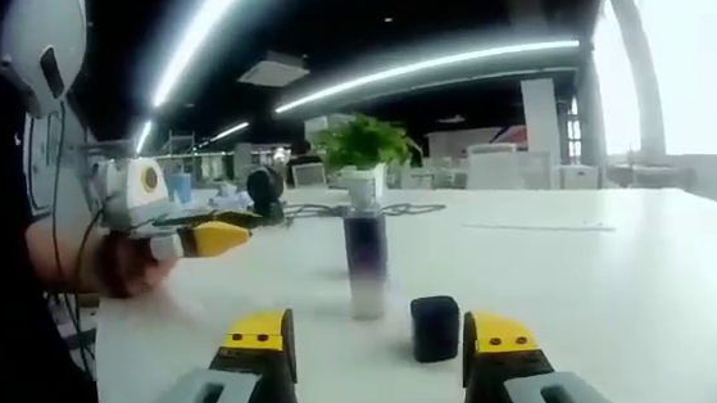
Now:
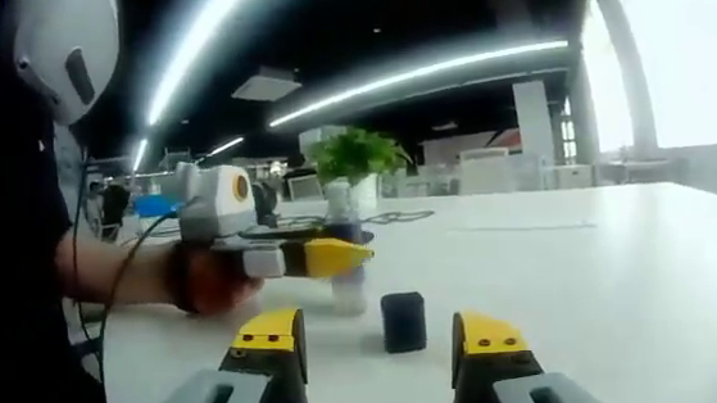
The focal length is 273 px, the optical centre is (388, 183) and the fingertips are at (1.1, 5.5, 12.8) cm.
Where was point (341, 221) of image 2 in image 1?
[365, 215]
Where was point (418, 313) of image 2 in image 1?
[453, 320]
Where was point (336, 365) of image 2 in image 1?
[349, 370]
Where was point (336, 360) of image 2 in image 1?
[349, 365]
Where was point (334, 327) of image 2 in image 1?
[350, 331]
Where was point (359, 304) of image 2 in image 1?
[379, 307]
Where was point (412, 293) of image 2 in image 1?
[442, 296]
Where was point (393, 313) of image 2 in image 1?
[424, 320]
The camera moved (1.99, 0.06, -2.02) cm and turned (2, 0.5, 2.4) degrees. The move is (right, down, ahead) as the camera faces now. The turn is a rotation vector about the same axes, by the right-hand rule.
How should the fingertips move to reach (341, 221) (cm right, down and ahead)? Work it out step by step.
Match in image 1: (365, 215)
Lens distortion: small
Corrected for the turn = (365, 215) rotated by (-2, -0.5, -2.4) degrees = (364, 226)
Disparity in x = 364 − 341 = 23 px
Pixels from centre = 364 − 388 = -24 px
Depth = (focal length × move right − pixels from centre × move ahead) / disparity = (273 × 1.99 − (-24) × (-2.02)) / 23 = (543.27 − 48.48) / 23 = 494.79 / 23 = 21.5 cm
Right of the camera = (x − centre x) × depth / focal length = (341 − 388) × 21.5 / 273 = -3.7 cm
Down from the camera = (y − centre y) × depth / focal length = (221 − 183) × 21.5 / 273 = 3.0 cm
Offset = (right, down, depth) − fingertips = (-3.7, 3.0, 21.5) − (1.1, 5.5, 12.8) = (-4.8, -2.5, 8.7) cm
Between the fingers? no
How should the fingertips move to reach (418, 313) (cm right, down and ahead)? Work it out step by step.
Match in image 1: (453, 320)
Lens distortion: too large to triangulate
Estimated depth ≈ 16.6 cm
Right of the camera ≈ 2.0 cm
Down from the camera ≈ 8.6 cm
Offset = (right, down, depth) − fingertips = (2.0, 8.6, 16.6) − (1.1, 5.5, 12.8) = (0.9, 3.1, 3.8) cm
Between the fingers? no
